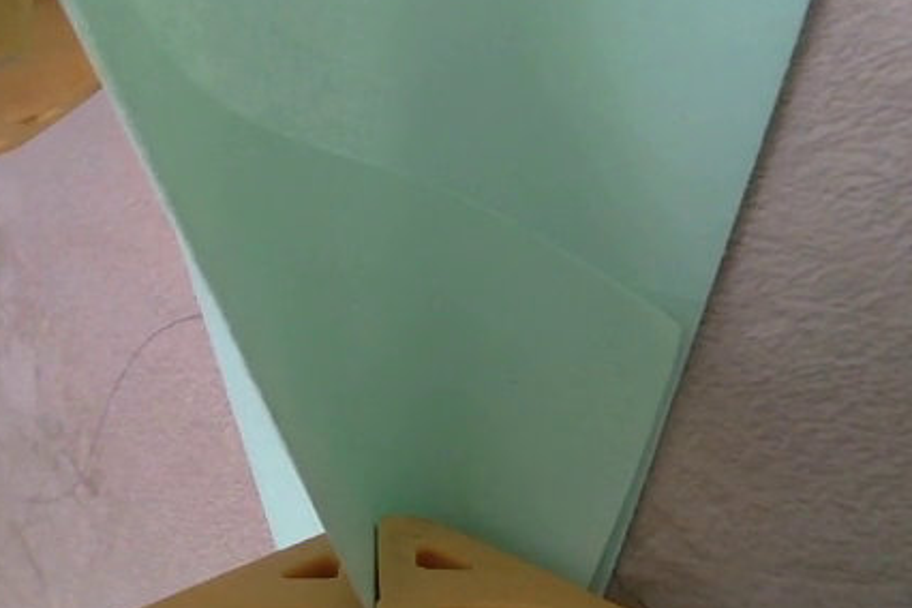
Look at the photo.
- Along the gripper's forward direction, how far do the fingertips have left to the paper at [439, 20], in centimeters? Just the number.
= 1.5
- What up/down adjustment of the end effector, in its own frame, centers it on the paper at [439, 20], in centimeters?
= up: 5.6
